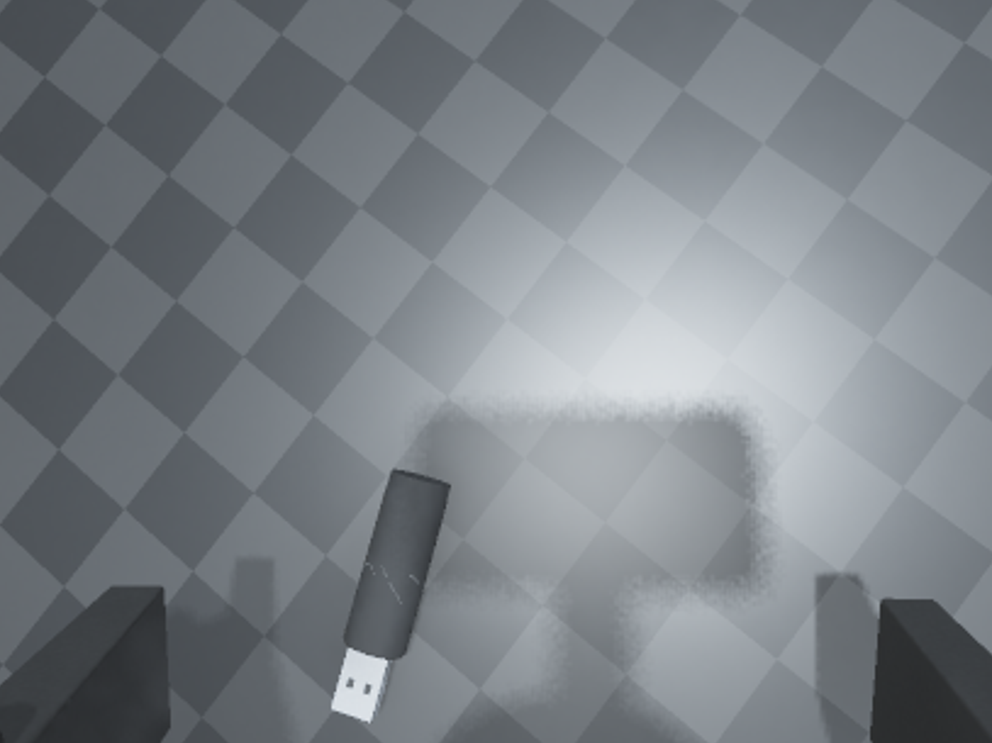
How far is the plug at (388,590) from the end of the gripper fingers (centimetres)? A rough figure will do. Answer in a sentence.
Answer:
The plug at (388,590) lies roughly 4cm from the fingertips.
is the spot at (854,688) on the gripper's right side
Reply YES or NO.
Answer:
YES
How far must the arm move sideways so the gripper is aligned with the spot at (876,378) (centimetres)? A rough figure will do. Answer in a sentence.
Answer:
In the left-right direction, the spot at (876,378) is displaced from the claw by 7cm to the right.
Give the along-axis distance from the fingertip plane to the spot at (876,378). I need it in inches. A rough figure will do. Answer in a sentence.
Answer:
The along-axis distance from the fingertips to the spot at (876,378) works out to 2in.
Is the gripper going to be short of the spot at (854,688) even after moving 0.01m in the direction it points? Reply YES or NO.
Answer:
YES
